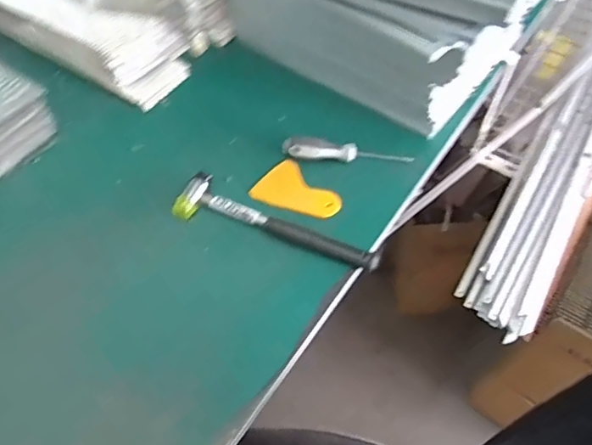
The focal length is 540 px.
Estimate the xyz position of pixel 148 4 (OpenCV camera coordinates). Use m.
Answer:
(-0.086, -0.126, 0.311)

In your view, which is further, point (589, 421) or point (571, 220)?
point (571, 220)

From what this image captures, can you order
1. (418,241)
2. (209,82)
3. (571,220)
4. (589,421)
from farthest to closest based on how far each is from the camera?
(418,241)
(571,220)
(209,82)
(589,421)

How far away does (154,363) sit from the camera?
72.6 centimetres

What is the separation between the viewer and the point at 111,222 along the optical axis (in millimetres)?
720

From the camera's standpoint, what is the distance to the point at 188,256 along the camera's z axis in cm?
73.3

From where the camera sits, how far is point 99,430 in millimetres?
687

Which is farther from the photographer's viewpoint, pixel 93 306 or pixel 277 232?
pixel 93 306

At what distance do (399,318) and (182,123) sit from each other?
754 mm

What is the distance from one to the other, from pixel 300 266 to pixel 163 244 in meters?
0.190

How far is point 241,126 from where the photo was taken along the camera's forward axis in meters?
0.760

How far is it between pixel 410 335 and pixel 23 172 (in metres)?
0.915

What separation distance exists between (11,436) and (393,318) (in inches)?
33.95

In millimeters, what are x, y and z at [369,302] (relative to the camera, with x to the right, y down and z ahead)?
(173, 192, 1299)

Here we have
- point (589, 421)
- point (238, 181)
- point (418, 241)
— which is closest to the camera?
point (589, 421)

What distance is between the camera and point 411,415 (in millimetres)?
1285

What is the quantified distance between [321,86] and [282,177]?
0.173 metres

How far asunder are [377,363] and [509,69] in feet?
2.451

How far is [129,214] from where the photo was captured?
722mm

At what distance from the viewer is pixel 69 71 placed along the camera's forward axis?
77.2cm

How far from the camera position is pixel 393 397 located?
4.260 feet

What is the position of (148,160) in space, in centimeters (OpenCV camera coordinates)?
(-19.9, -8.2, 71.5)

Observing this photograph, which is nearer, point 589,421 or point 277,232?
point 589,421
